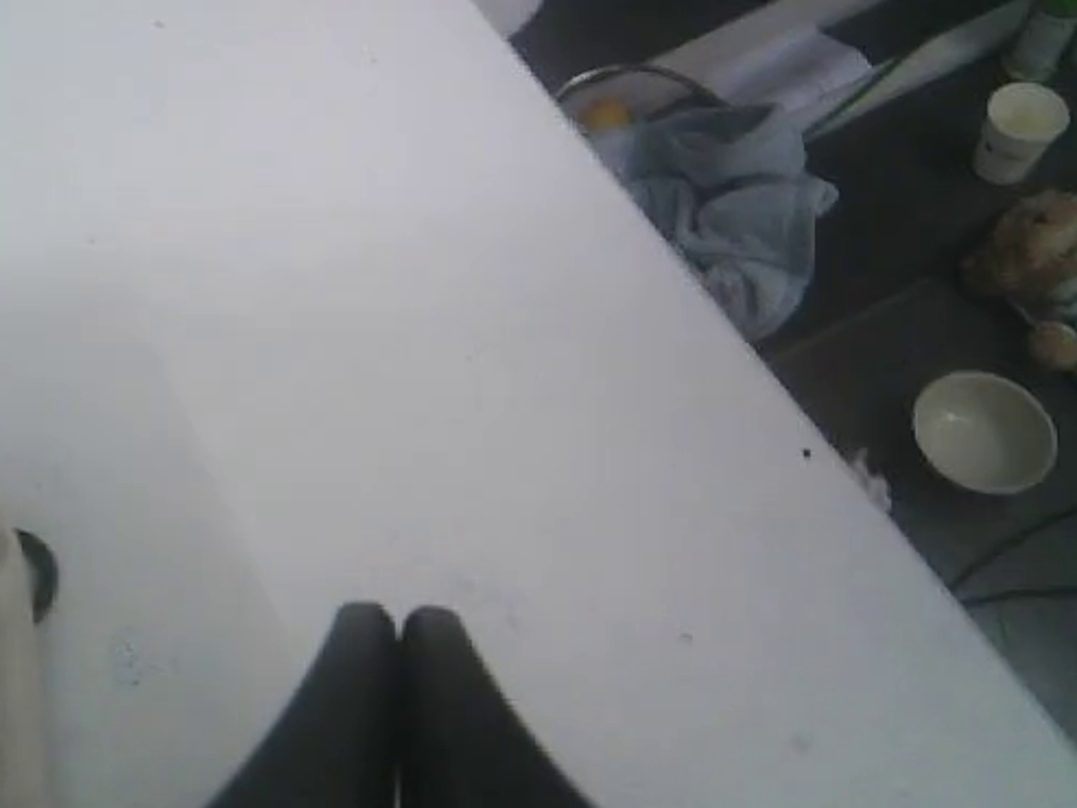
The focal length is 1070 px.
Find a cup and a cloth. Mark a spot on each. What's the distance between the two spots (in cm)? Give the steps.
Cup: at (1023, 134), depth: about 106.3 cm
Cloth: at (737, 186), depth: about 102.9 cm
Offset across the image: about 29.4 cm
Depth offset = 106.3 - 102.9 = 3.4 cm
Straight-line distance = sqrt(offset across the image^2 + depth offset^2) = sqrt(29.4^2 + 3.4^2) = 29.6 cm
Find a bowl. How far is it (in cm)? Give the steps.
Location: (984, 429)
Opposite edges: (942, 475), (1025, 392)
Size in the image = sqrt((1025 - 942)^2 + (475 - 392)^2) = 117 px
Real size: about 10.9 cm
Depth = focal length * real size / size in the image = 1070 * 10.9 / 117 = 99.7 cm
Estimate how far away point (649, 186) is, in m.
1.094
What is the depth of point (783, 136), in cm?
101.0
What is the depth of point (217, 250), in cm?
36.5
